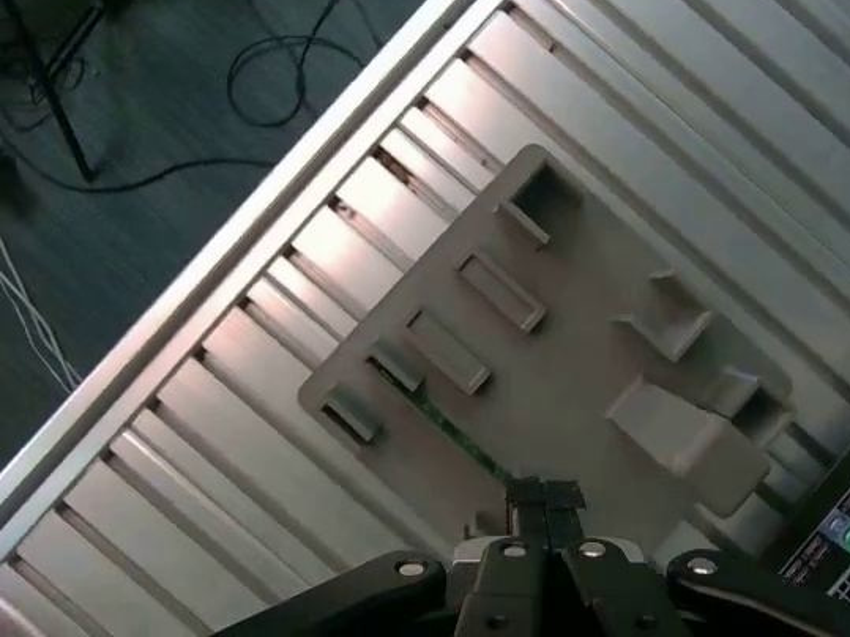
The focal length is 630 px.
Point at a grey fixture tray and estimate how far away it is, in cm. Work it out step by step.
Location: (541, 346)
Opposite edges: (413, 268), (682, 516)
Size in pixels = sqrt((682 - 413)**2 + (516 - 268)**2) = 366 px
Actual size ~ 21.6 cm
Distance from the camera = focal length * actual size / size in pixels = 630 * 21.6 / 366 = 37.2 cm
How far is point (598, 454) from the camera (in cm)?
36.5
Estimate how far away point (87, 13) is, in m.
1.18
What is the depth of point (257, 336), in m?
0.37
